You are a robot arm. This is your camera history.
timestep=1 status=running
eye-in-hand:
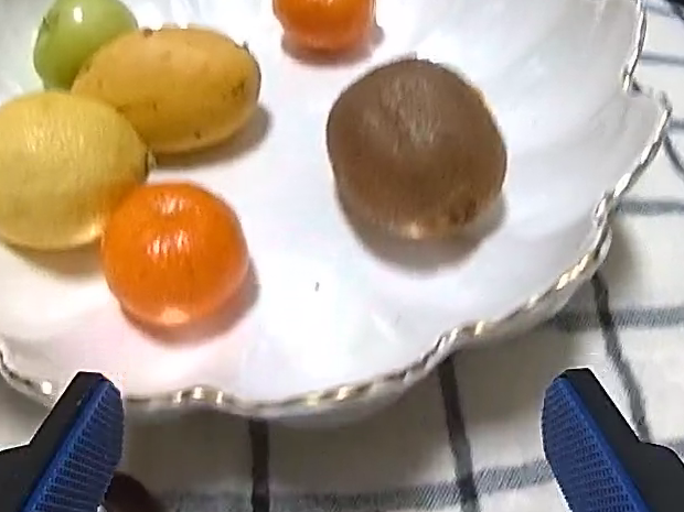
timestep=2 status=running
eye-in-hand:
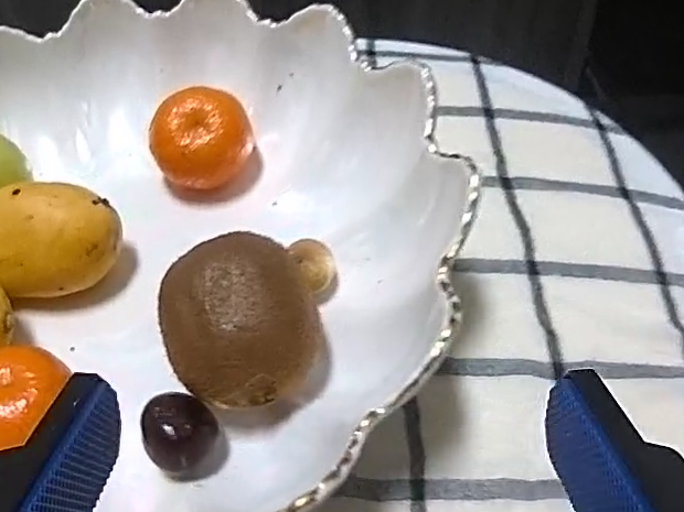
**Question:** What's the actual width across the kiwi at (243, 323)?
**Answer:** ~5.5cm

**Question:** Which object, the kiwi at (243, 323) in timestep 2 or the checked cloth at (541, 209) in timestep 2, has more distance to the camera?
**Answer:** the checked cloth

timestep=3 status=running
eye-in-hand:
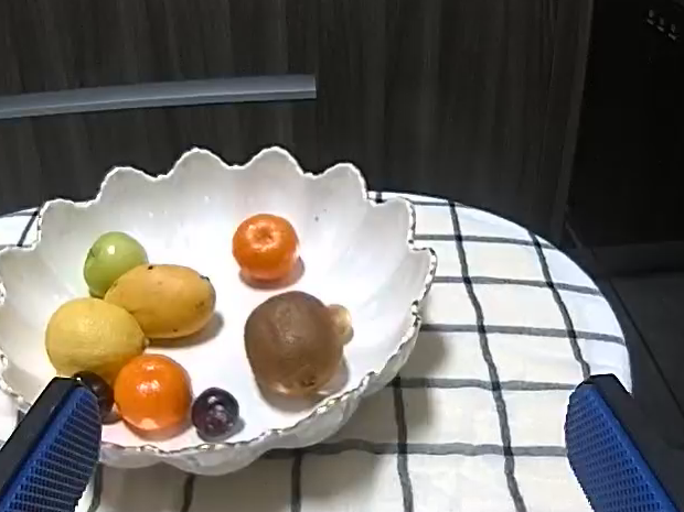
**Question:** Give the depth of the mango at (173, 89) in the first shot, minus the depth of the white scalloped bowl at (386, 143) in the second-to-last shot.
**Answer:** -4.4cm

